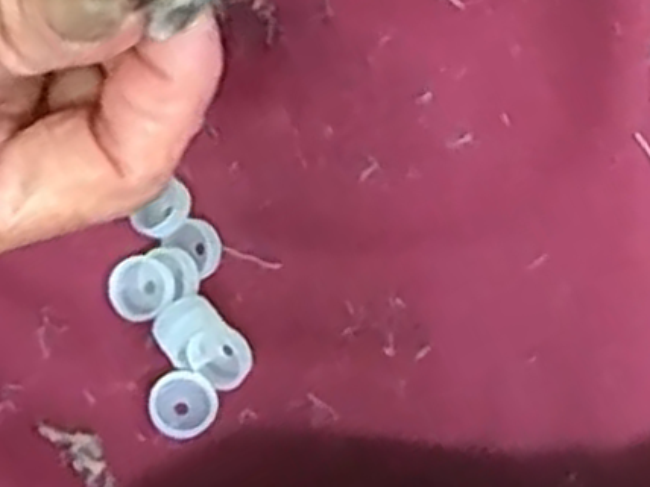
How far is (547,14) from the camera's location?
246 mm

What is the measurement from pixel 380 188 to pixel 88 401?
92 millimetres

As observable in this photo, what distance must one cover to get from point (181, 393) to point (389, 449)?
0.06 metres

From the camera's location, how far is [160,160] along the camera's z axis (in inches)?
7.73

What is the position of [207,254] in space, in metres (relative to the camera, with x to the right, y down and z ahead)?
(-0.031, 0.003, 0.292)

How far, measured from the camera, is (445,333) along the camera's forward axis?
0.24 meters

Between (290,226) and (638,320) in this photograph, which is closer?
(638,320)

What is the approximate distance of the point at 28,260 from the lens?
0.930ft

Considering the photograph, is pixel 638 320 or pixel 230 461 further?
pixel 230 461

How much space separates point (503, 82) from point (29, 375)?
0.441 ft

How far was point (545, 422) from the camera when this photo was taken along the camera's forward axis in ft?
0.78

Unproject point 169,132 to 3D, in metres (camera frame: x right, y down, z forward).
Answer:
(-0.027, -0.019, 0.194)

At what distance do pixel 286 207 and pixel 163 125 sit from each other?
7.8 centimetres

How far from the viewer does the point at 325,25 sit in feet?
0.82

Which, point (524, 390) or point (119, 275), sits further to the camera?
point (119, 275)

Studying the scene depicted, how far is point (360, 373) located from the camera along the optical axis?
0.849ft

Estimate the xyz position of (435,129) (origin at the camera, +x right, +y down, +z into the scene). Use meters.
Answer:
(0.024, -0.025, 0.242)

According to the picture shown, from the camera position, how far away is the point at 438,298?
0.24 metres

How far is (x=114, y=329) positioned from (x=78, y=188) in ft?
0.32

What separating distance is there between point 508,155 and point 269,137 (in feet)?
0.20

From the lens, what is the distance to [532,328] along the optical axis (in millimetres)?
237
